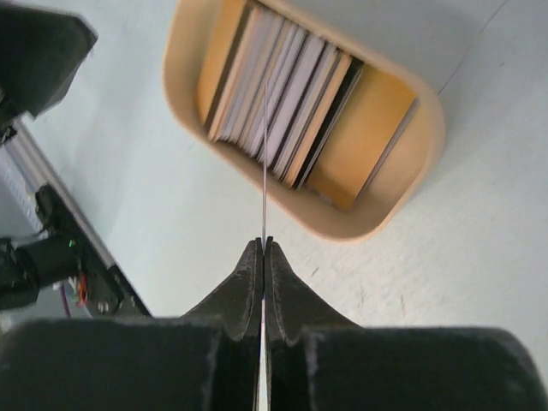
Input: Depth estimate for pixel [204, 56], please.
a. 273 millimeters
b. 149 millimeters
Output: a.
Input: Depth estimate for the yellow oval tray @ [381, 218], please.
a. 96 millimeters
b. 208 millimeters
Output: b.
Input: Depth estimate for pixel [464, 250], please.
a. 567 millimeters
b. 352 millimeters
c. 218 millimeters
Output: c.
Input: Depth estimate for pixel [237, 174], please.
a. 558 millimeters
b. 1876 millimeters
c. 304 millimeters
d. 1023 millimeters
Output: c.
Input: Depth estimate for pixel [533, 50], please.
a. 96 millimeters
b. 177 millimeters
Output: b.
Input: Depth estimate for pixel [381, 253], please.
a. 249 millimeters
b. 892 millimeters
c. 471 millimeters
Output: a.
